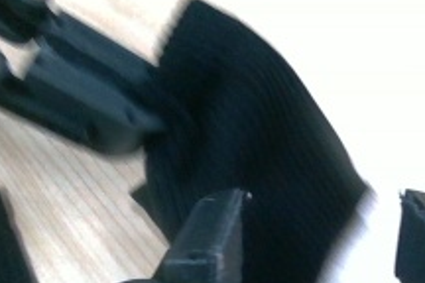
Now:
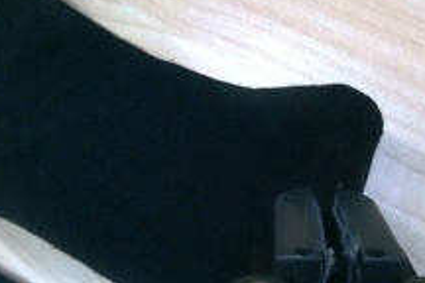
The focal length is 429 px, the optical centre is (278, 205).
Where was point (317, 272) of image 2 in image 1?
on the gripper
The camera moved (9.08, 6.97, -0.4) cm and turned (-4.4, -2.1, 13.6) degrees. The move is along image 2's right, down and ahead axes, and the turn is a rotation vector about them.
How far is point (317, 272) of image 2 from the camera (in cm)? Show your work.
Same point in image 1: it moves with the camera, so can't triangulate
Depth ≈ 7.7 cm
